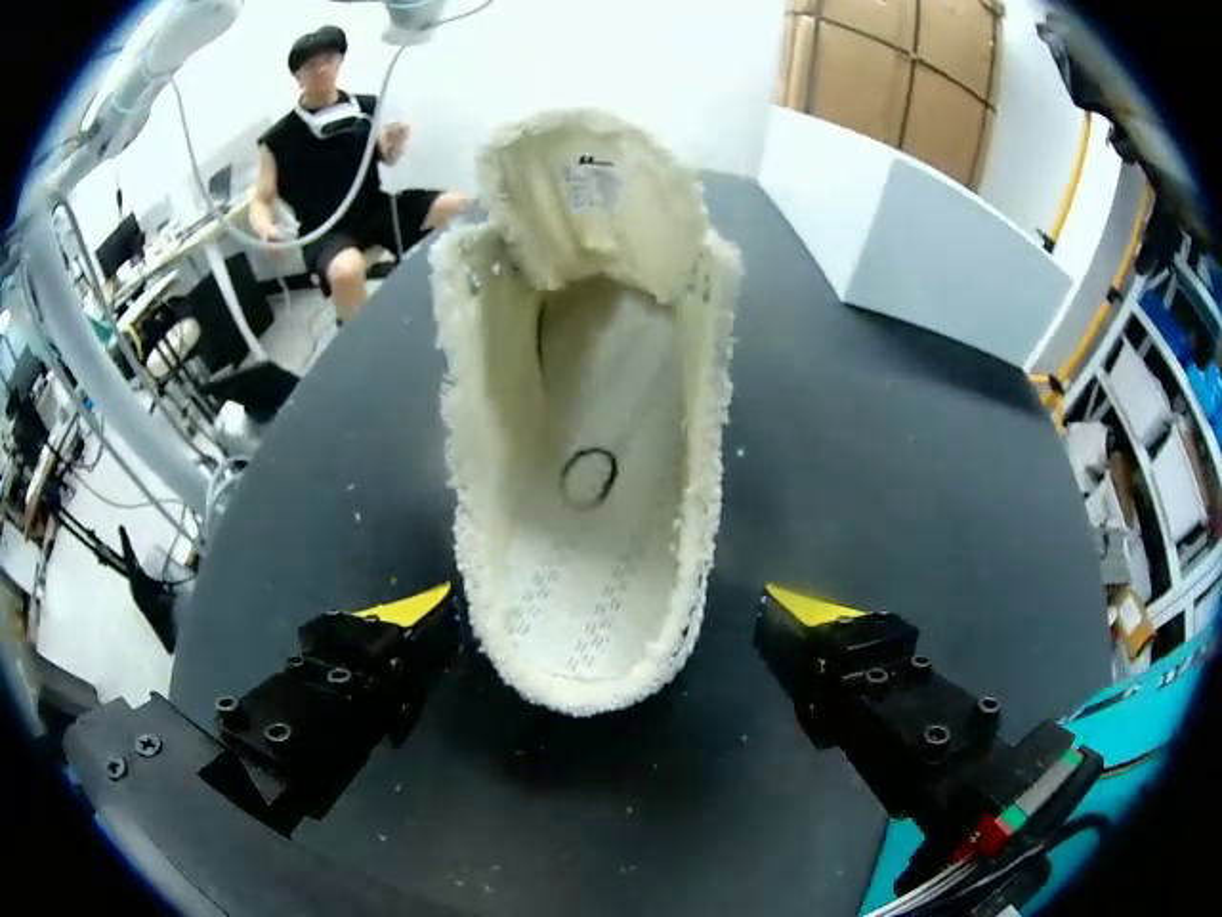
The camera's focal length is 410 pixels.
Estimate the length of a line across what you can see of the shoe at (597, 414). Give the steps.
True size ≈ 7.9 cm
Edge pixels: (442, 414), (728, 414)
Size in the image = 728 - 442 = 286 px
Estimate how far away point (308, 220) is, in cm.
85.1
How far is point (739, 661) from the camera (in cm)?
13.1
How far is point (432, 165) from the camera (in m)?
1.204
